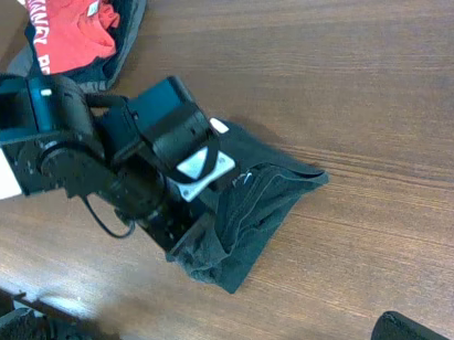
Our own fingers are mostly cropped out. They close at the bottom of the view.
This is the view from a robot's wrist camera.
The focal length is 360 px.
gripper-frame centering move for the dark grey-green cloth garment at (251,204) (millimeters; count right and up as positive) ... 61, -145
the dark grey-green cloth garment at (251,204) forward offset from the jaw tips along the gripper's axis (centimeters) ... 37.8
